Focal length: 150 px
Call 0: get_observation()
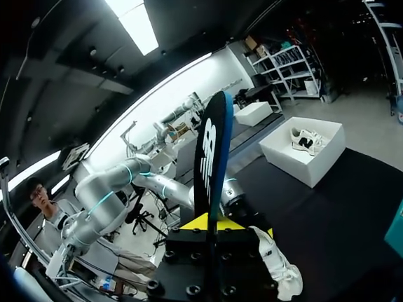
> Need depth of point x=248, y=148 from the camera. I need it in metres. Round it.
1.3
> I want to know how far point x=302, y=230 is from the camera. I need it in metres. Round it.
0.4
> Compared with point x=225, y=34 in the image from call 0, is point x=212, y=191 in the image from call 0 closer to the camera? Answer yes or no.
Yes
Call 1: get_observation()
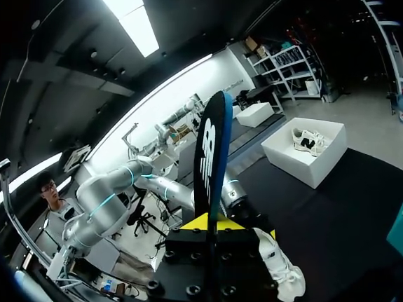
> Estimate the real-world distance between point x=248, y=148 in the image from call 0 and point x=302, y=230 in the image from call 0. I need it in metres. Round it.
1.0
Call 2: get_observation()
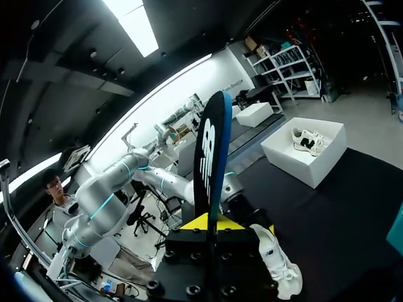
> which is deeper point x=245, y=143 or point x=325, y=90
point x=325, y=90
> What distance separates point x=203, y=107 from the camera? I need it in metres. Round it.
1.6
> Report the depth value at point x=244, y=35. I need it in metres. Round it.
3.6
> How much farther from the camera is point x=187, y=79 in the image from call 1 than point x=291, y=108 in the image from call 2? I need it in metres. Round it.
1.1
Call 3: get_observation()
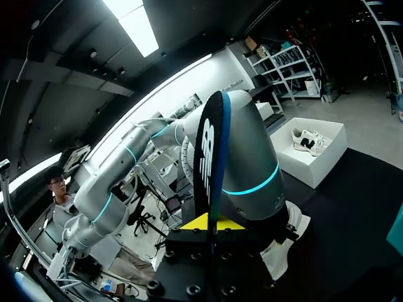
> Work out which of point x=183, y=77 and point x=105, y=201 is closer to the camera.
point x=105, y=201
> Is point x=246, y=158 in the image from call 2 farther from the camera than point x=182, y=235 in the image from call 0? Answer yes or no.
Yes
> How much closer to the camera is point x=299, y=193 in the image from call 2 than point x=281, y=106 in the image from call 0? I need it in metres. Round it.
3.0
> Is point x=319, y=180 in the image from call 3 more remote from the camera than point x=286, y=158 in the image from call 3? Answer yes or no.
No
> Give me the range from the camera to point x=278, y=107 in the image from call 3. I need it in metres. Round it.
3.5
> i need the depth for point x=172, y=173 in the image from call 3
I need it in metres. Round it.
2.7
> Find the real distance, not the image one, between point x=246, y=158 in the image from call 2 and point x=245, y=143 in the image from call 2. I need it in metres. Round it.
0.3
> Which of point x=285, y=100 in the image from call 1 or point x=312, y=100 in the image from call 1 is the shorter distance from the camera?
point x=312, y=100 in the image from call 1
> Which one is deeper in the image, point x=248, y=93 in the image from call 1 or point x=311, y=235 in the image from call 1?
point x=248, y=93 in the image from call 1
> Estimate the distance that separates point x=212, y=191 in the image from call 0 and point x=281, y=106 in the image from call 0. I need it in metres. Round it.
4.3
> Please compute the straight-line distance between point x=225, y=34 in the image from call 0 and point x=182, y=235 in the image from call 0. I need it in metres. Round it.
5.6
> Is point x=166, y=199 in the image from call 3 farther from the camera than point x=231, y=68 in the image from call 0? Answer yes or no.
No
